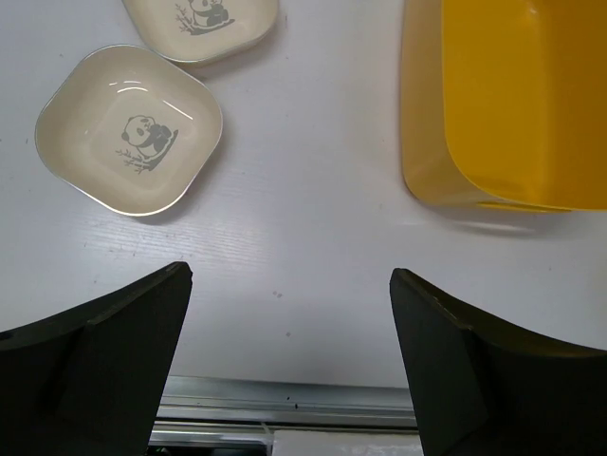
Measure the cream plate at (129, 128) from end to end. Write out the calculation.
Real size ≈ 14.3 cm
Opposite edges: (61, 86), (197, 172)
Apparent size = √((197 − 61)² + (172 − 86)²) = 161 px
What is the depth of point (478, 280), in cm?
40.3
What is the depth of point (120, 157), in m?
0.363
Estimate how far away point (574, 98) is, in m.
0.406
